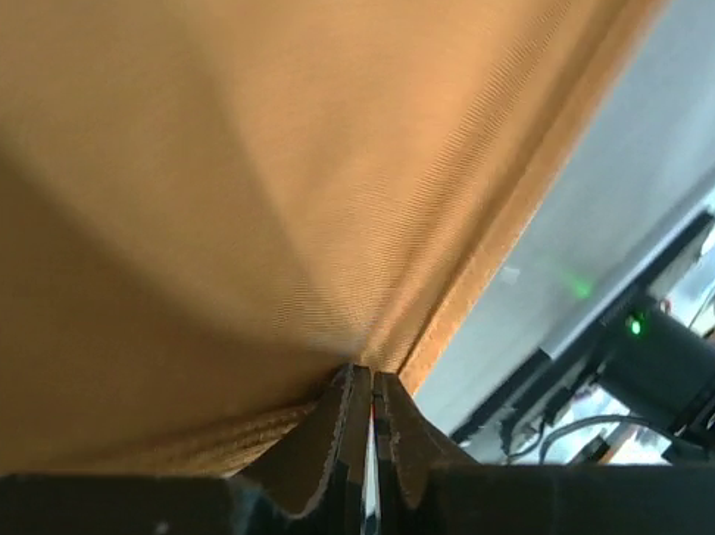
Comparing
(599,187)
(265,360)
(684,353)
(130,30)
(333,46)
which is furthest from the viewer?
(684,353)

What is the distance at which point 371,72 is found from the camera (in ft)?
0.32

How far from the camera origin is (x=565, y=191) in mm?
186

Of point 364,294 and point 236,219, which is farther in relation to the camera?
point 364,294

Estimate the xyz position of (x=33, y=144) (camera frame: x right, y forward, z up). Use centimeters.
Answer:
(-3.7, 6.7, 1.4)

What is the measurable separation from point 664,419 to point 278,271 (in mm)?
286

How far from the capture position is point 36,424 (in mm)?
89

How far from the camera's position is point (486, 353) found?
231mm

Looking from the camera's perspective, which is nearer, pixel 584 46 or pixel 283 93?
pixel 283 93

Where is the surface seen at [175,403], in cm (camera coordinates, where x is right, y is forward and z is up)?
(-3.4, 10.9, -2.6)

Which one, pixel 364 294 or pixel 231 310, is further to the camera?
pixel 364 294

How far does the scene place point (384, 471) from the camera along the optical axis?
0.08m

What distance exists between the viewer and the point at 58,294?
8.0 centimetres

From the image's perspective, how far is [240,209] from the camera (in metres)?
0.09

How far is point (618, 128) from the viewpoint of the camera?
0.19 metres

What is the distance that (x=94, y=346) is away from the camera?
0.291ft

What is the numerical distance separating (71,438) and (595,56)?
14.2cm

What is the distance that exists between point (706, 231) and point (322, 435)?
1.163 ft

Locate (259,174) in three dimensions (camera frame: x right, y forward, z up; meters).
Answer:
(-0.015, 0.092, 0.015)

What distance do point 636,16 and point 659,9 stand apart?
0.01 m

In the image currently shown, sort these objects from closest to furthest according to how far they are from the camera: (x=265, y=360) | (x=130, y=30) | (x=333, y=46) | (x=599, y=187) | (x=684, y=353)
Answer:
(x=130, y=30)
(x=333, y=46)
(x=265, y=360)
(x=599, y=187)
(x=684, y=353)
